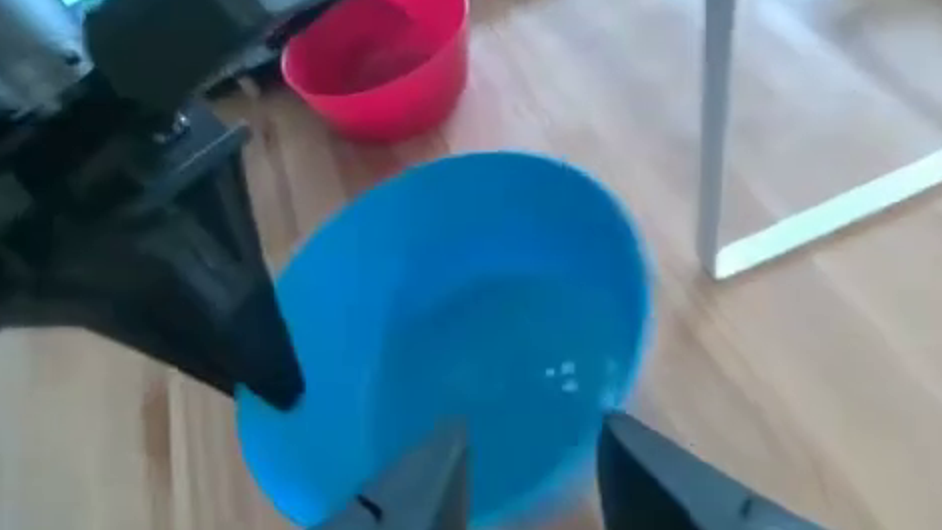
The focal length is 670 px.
To avoid the red mini bowl at (375, 63), does the gripper go right or left?
[A] left
[B] right
Answer: B
Should the robot move its gripper left or right to line up with the blue bowl at (463, 289)?
[A] right
[B] left
Answer: B
Measured from the blue bowl at (463, 289), is the red mini bowl at (375, 63) up or down in the camera frame?
[A] down
[B] up
Answer: B
